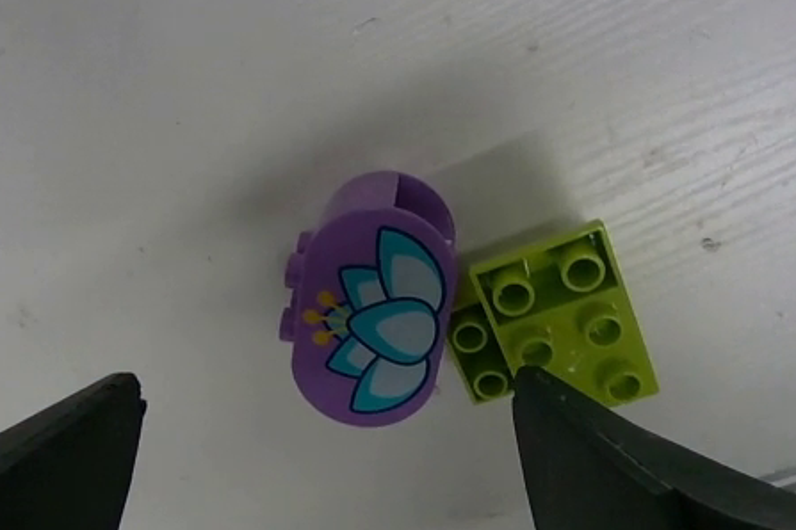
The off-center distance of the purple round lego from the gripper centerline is 10 millimetres right.
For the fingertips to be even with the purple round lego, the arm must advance 32 millimetres.
